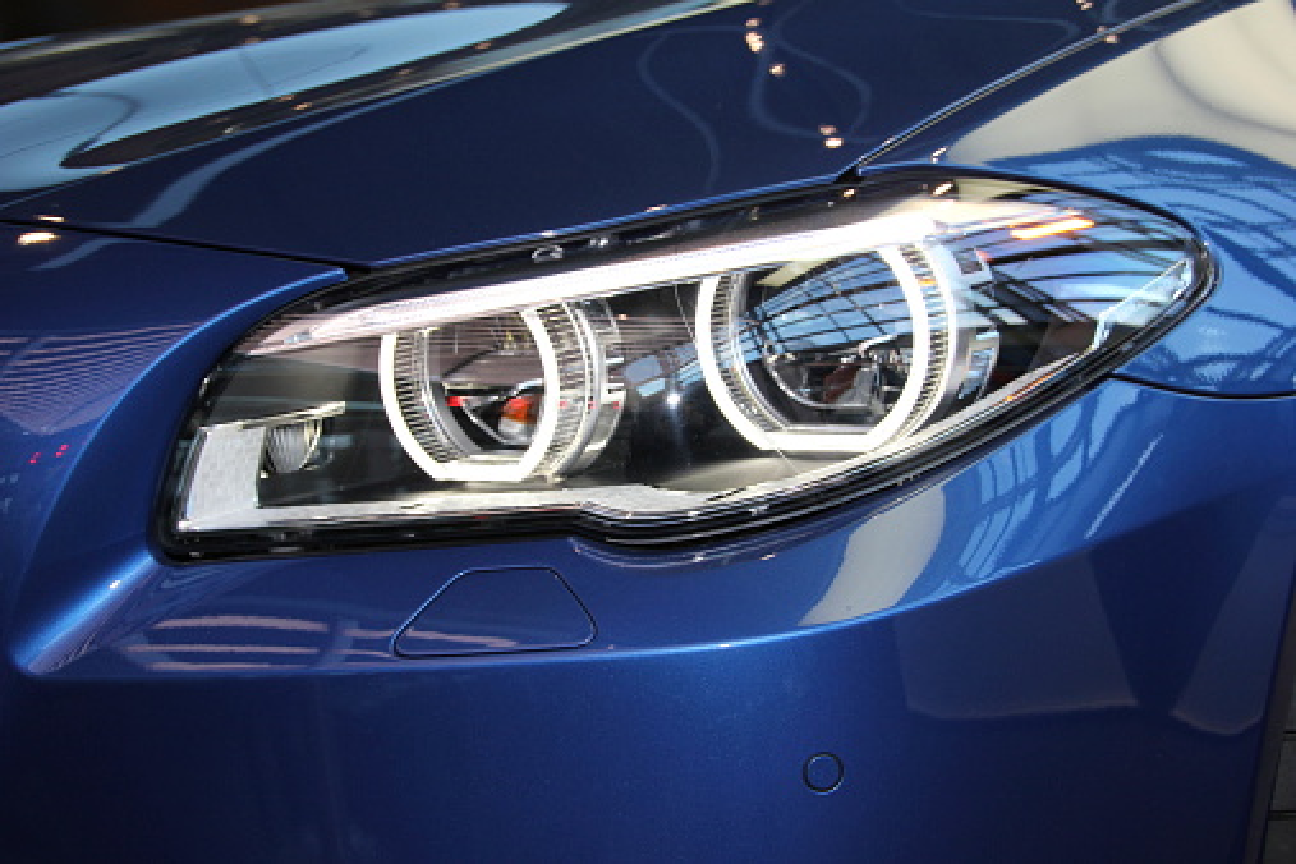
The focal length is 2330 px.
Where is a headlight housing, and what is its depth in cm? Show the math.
Location: (673, 364)
Opposite edges: (182, 463), (1202, 264)
Size in the image = sqrt((1202 - 182)^2 + (463 - 264)^2) = 1039 px
Physical size: about 57.0 cm
Distance = focal length * physical size / size in the image = 2330 * 57.0 / 1039 = 127.8 cm
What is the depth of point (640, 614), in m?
1.215
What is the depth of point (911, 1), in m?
1.438
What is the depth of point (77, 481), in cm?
125.8
